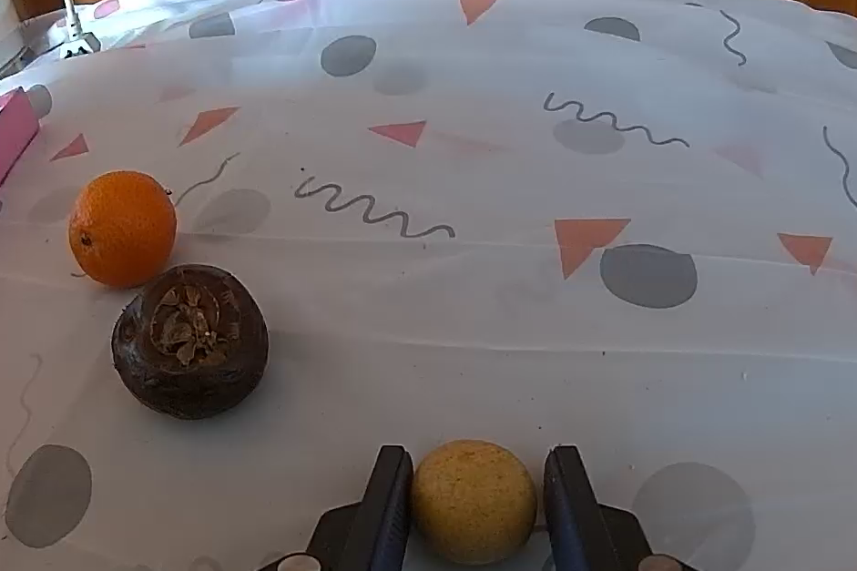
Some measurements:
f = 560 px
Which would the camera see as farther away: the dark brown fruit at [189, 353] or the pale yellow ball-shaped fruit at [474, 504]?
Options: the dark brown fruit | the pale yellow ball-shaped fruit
the dark brown fruit
